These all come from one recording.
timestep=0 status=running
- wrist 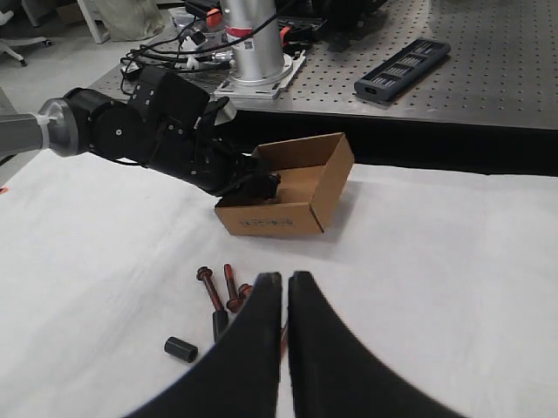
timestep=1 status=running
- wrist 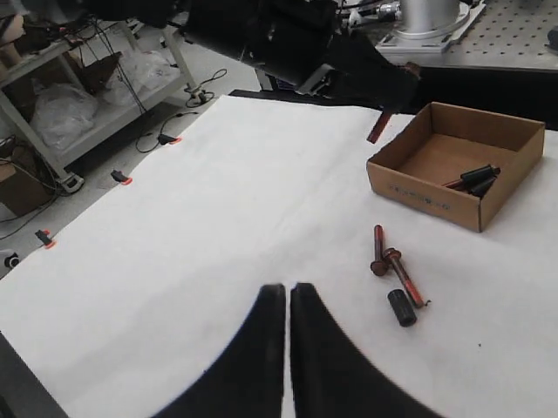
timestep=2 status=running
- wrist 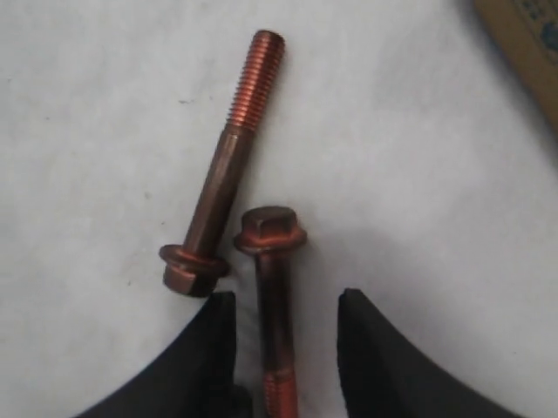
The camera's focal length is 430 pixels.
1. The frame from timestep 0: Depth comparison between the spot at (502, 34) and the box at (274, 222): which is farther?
The spot at (502, 34).
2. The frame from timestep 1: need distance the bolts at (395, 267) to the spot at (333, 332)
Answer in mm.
388 millimetres.
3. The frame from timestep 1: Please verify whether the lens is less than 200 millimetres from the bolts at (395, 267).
No.
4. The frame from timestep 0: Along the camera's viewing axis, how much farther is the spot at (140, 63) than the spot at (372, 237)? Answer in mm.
371 millimetres.
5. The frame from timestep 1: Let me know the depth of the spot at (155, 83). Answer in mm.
2671 millimetres.
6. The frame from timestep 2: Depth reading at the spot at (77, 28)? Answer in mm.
121 millimetres.
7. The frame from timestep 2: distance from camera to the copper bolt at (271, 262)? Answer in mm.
111 millimetres.
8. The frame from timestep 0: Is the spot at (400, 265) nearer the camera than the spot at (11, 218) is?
Yes.
